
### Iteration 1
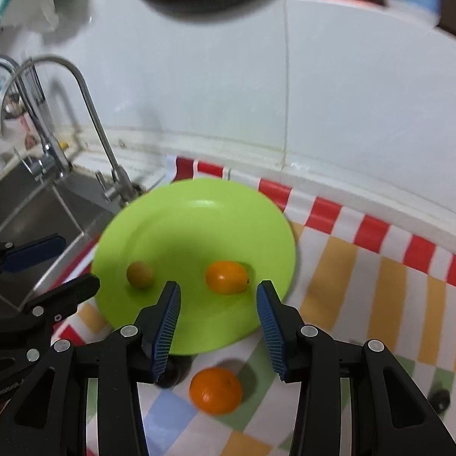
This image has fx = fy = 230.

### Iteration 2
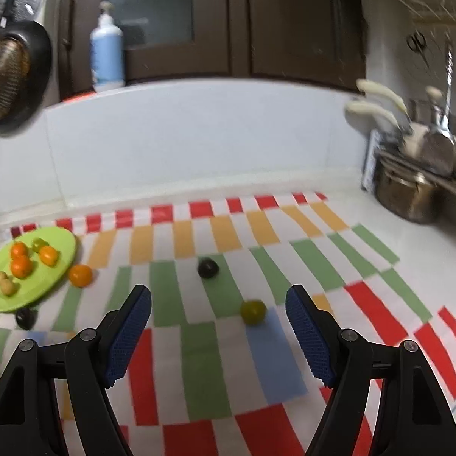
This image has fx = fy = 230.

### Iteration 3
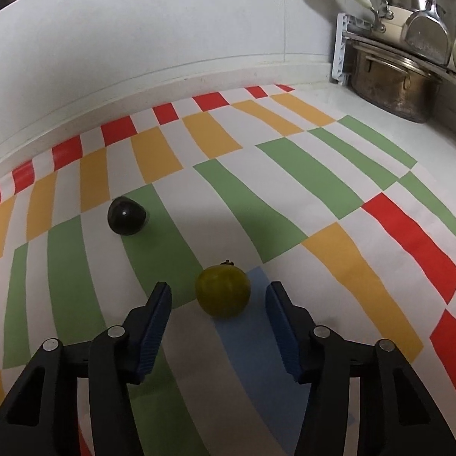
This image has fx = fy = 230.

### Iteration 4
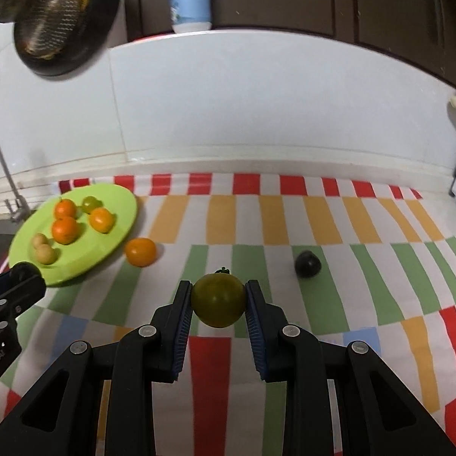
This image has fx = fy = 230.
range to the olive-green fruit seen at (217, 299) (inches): 4
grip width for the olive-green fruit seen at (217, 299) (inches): 1
